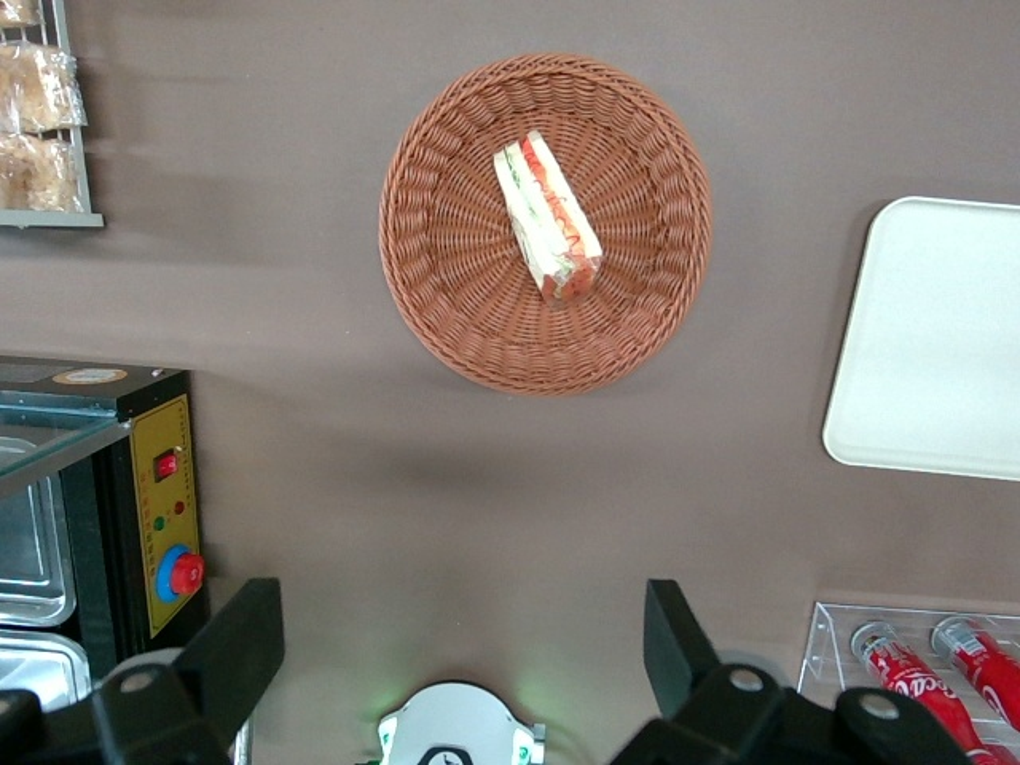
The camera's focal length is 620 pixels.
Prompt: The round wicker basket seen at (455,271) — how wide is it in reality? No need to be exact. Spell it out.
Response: two hundred ninety millimetres

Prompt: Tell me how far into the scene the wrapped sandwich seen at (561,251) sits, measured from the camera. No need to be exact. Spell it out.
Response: four hundred seventy-nine millimetres

